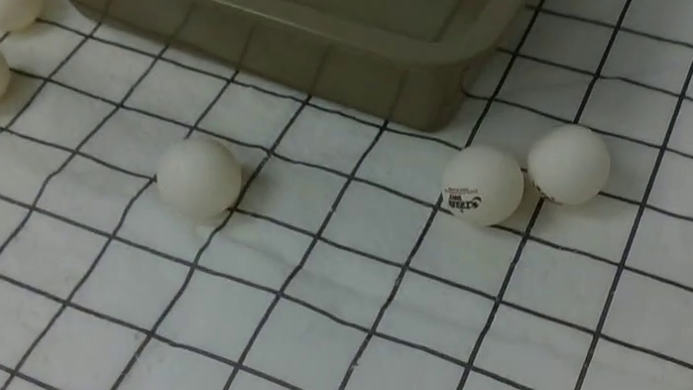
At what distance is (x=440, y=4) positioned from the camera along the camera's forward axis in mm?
543

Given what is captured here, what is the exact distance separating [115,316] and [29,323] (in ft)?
0.132

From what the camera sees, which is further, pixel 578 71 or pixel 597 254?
pixel 578 71

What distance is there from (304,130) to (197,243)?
0.088m

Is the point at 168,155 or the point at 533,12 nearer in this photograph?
the point at 168,155

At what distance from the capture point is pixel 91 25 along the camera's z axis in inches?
21.95

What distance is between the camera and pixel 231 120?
501 mm

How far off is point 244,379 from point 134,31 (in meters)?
0.239

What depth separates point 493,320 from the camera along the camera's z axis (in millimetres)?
410

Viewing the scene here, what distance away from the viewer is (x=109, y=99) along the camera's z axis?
518 mm

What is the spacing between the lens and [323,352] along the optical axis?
407 millimetres

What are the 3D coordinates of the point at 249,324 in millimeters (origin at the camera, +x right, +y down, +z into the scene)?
(-45, 60, 421)

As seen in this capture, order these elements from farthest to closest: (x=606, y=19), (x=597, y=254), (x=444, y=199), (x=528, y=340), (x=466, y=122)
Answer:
(x=606, y=19) > (x=466, y=122) > (x=444, y=199) > (x=597, y=254) > (x=528, y=340)

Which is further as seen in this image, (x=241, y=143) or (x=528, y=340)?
(x=241, y=143)

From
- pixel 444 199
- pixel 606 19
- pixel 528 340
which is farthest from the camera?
pixel 606 19

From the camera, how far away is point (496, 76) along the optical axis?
1.657 feet

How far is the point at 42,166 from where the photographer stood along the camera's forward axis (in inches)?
19.35

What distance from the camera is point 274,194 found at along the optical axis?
18.38 inches

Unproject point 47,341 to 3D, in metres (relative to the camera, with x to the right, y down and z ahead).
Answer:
(-0.138, 0.068, 0.427)

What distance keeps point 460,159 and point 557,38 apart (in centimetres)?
13.5

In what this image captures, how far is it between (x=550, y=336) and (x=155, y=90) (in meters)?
0.263

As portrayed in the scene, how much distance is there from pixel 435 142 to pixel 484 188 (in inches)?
2.68

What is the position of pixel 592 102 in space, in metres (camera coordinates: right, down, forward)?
(0.135, -0.051, 0.487)
